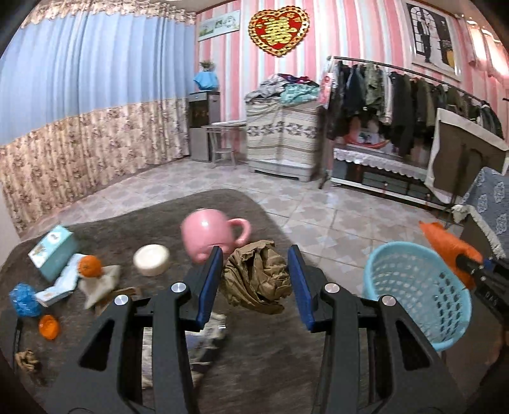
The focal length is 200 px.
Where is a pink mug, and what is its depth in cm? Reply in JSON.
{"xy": [205, 229], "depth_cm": 27.0}
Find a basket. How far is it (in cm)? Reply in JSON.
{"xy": [409, 272], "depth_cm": 32.0}
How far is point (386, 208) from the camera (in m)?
1.522
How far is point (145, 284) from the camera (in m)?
0.240
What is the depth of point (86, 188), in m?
1.694
